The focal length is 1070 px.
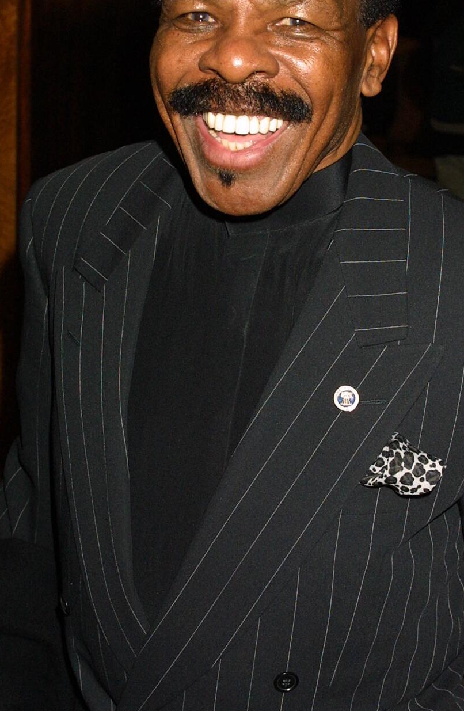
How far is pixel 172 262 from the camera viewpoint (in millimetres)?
1544

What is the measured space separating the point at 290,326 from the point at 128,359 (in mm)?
226

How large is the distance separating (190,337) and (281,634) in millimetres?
414

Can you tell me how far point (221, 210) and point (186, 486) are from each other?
359 millimetres

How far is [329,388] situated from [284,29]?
0.44 meters

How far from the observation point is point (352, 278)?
1.36 metres

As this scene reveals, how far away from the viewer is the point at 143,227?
1556mm

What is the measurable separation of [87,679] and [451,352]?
0.65m

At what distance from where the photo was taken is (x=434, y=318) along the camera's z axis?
1319mm

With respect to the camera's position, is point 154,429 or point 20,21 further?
point 20,21

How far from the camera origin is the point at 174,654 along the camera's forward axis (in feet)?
4.28

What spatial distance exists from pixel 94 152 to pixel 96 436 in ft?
5.57

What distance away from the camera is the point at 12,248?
2695 mm

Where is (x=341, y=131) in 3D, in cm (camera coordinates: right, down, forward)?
(15, -30, 141)

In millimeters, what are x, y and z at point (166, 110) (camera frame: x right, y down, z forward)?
(-85, -316, 1380)

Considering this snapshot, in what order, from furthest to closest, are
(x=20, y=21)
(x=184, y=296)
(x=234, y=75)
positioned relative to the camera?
1. (x=20, y=21)
2. (x=184, y=296)
3. (x=234, y=75)

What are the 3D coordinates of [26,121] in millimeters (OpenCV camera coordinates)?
(-501, -572, 2624)

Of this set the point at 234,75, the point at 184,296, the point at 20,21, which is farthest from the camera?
the point at 20,21

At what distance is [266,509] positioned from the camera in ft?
4.26

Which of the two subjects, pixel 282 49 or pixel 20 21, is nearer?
pixel 282 49

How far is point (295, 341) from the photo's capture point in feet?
4.38

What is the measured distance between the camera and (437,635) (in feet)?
4.58
